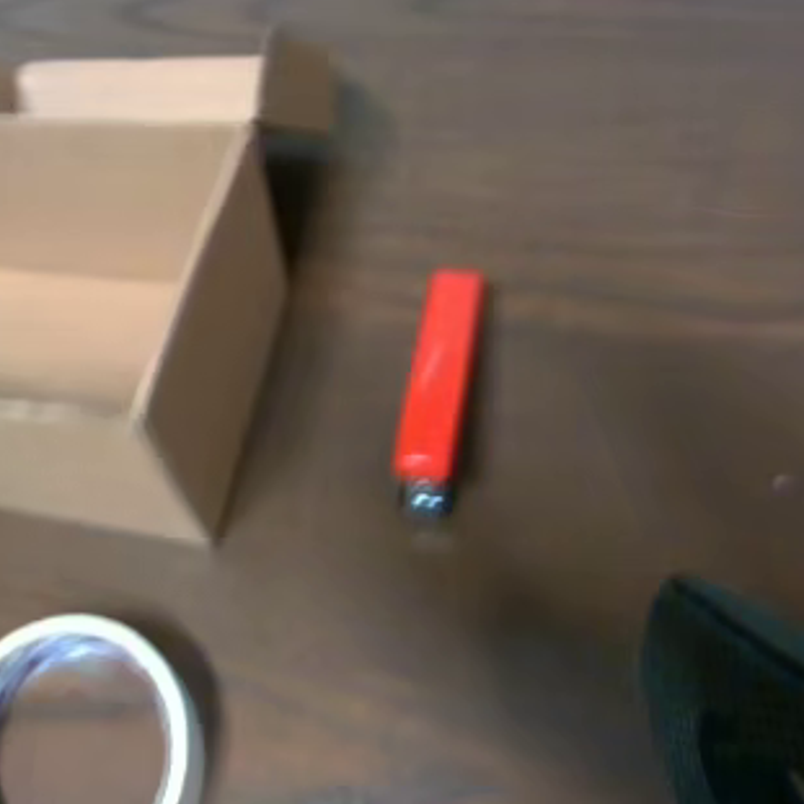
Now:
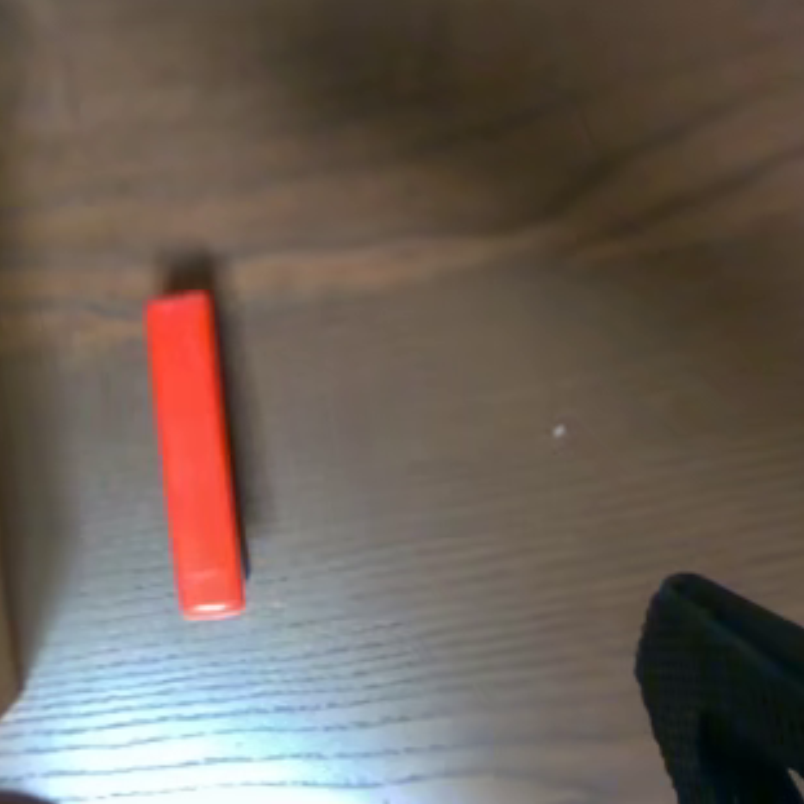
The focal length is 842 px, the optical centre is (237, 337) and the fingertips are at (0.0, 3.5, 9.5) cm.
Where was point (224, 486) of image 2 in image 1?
[457, 407]
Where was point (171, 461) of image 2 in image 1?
[421, 368]
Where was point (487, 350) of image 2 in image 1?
[717, 400]
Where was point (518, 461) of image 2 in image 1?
[732, 492]
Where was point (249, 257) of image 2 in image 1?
[519, 291]
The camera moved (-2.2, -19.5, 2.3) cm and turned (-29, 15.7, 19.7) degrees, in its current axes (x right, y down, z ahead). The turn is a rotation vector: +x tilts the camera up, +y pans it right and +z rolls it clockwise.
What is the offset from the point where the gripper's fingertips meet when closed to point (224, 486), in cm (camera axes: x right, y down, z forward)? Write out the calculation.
Same point in image 1: (457, 407)
Lens distortion: small
Without the rotation = (457, 407) rotated by (29, -15.7, -19.7) degrees = (165, -77)
Disparity in y = -77 − 486 = -563 px
Pixels from centre = -77 − 337 = -414 px
Depth = (focal length × move down − pixels from centre × move ahead) / disparity = (842 × (-19.5) − (-414) × 2.3) / (-563) = (-16419 − (-952.2)) / (-563) = -15466.8 / (-563) = 27.5 cm
Right of the camera = (x − centre x) × depth / focal length = (224 − 237) × 27.5 / 842 = -0.4 cm
Down from the camera = (y − centre y) × depth / focal length = (486 − 337) × 27.5 / 842 = 4.9 cm
Offset = (right, down, depth) − fingertips = (-0.4, 4.9, 27.5) − (0.0, 3.5, 9.5) = (-0.4, 1.4, 18.0) cm
Would the fingertips close on that exact spot? no
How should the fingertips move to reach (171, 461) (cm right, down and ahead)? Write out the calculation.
Same point in image 1: (421, 368)
Lens distortion: small
Without the rotation = (421, 368) rotated by (29, -15.7, -19.7) degrees = (115, -112)
Disparity in y = -112 − 461 = -573 px
Pixels from centre = -112 − 337 = -449 px
Depth = (focal length × move down − pixels from centre × move ahead) / disparity = (842 × (-19.5) − (-449) × 2.3) / (-573) = (-16419 − (-1032.7)) / (-573) = -15386.3 / (-573) = 26.9 cm
Right of the camera = (x − centre x) × depth / focal length = (171 − 237) × 26.9 / 842 = -2.1 cm
Down from the camera = (y − centre y) × depth / focal length = (461 − 337) × 26.9 / 842 = 4.0 cm
Offset = (right, down, depth) − fingertips = (-2.1, 4.0, 26.9) − (0.0, 3.5, 9.5) = (-2.1, 0.5, 17.4) cm
Would the fingertips close on that exact spot? no
